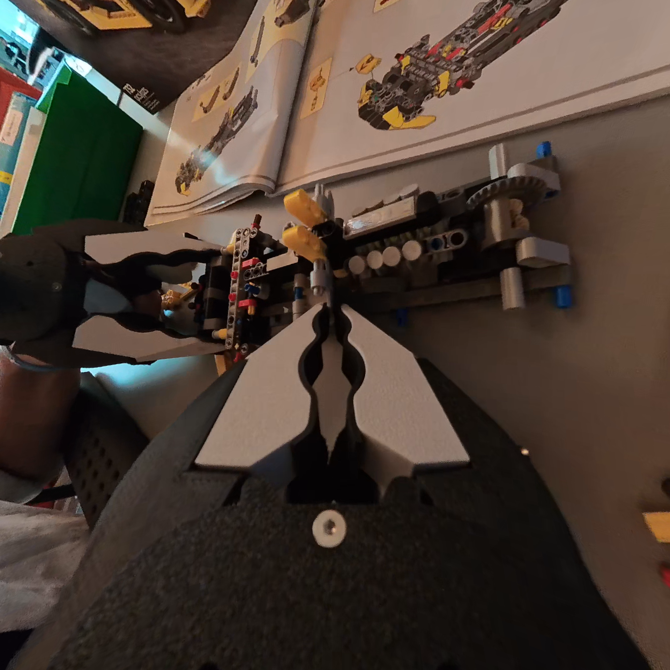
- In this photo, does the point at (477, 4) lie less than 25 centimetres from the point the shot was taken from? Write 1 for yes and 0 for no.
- 1
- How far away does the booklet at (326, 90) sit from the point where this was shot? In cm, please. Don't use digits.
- Twenty-one centimetres
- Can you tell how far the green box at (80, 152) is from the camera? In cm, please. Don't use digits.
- Forty centimetres
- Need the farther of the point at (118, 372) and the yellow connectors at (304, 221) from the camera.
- The point at (118, 372)
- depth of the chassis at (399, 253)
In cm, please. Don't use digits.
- Eleven centimetres
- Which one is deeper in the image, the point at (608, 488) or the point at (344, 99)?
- The point at (344, 99)
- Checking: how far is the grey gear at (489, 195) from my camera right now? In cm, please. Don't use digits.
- Eleven centimetres
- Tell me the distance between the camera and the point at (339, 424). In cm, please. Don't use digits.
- Sixteen centimetres
